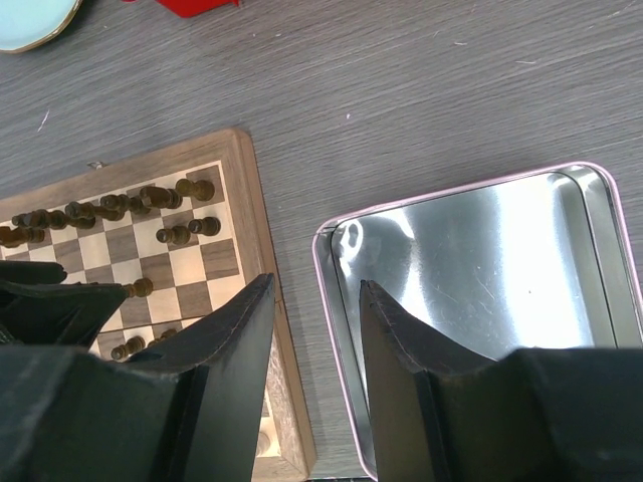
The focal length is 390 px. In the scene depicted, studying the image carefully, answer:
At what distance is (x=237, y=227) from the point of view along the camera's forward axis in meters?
0.31

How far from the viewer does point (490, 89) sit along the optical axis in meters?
0.28

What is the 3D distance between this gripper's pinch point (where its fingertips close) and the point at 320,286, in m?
0.12

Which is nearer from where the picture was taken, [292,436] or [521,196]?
[521,196]

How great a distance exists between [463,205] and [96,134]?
339mm

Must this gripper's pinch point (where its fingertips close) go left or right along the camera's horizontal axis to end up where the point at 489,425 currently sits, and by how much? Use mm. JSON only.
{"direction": "right", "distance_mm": 22}

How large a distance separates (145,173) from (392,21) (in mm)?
234

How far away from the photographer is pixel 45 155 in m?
0.39

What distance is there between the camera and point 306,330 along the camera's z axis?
1.069 feet

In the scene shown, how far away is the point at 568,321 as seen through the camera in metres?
0.27

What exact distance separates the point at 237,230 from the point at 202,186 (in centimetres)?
4.3

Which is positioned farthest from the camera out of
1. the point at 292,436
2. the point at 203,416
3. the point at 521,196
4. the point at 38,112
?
the point at 38,112

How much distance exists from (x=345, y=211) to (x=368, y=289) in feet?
0.60

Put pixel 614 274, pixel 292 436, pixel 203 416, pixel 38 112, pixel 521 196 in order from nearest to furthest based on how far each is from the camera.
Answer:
pixel 203 416 < pixel 614 274 < pixel 521 196 < pixel 292 436 < pixel 38 112

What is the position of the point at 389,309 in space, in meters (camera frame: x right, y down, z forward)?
(0.019, 0.019, 0.111)

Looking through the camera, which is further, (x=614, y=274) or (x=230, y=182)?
(x=230, y=182)

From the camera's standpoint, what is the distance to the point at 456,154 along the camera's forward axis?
289 millimetres

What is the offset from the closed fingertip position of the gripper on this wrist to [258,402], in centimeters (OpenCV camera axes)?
(-1.6, 3.0, -3.4)

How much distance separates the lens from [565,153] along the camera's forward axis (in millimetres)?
271

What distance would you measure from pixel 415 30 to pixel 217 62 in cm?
16.6

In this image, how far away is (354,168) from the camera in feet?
1.02

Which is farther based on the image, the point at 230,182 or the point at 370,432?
the point at 230,182

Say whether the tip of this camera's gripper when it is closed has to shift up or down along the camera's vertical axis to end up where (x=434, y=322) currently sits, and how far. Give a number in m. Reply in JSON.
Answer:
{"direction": "down", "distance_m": 0.044}

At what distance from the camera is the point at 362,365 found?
1.031 ft

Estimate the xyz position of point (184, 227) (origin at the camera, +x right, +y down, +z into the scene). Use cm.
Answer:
(-11.4, -1.1, 32.3)

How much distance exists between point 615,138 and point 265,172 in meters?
0.25

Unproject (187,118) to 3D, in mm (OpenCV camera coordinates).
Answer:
(-120, -108, 346)
